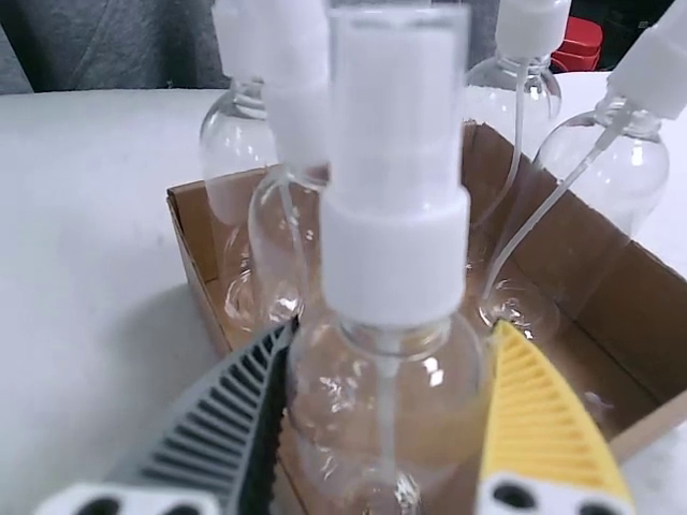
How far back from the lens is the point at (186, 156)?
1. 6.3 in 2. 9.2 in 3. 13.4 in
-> 3. 13.4 in
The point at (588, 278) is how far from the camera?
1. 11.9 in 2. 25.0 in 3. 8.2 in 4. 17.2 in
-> 3. 8.2 in
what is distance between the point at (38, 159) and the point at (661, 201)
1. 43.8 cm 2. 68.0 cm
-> 1. 43.8 cm
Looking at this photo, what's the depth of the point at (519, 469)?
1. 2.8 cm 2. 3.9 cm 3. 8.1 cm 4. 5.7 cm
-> 3. 8.1 cm
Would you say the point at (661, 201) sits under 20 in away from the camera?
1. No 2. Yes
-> 2. Yes
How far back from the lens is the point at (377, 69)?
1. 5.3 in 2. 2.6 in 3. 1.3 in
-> 2. 2.6 in
